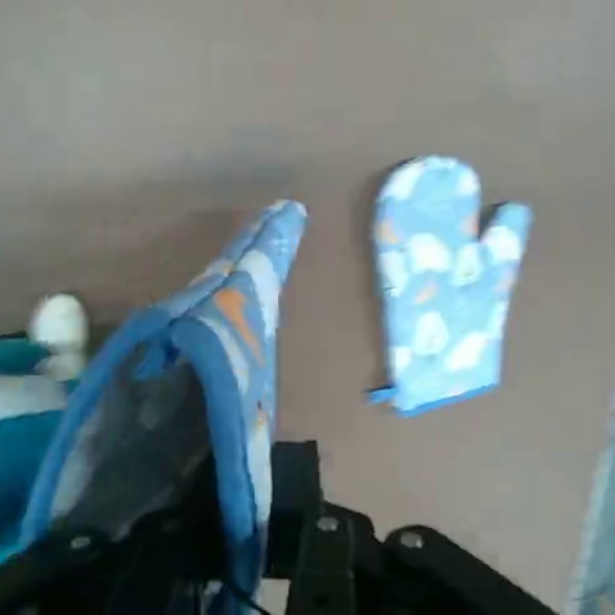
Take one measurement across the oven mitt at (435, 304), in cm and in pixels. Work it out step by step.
Physical size ≈ 25.7 cm
Endpoints: (413, 415), (463, 165)
Apparent size = √((463 - 413)² + (415 - 165)²) = 255 px
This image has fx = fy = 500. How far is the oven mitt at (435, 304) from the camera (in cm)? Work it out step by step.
Depth = focal length × physical size / apparent size = 500 × 25.7 / 255 = 50.4 cm
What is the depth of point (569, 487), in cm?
68.3
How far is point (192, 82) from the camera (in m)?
0.376
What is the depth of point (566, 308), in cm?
57.5
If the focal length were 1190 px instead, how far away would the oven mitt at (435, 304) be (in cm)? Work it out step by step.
Depth = focal length × physical size / apparent size = 1190 × 25.7 / 255 = 119.9 cm
